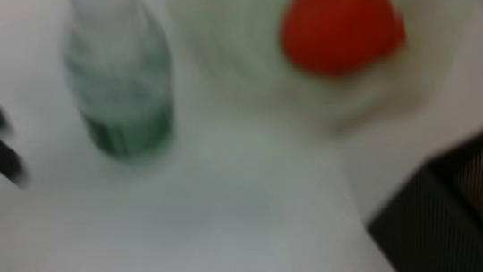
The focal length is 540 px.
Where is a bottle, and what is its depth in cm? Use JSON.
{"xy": [115, 80], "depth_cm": 28.1}
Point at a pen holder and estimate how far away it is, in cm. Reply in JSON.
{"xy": [443, 233], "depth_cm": 27.6}
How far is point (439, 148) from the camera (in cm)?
39.1
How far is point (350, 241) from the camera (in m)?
0.36
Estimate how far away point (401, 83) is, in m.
0.42
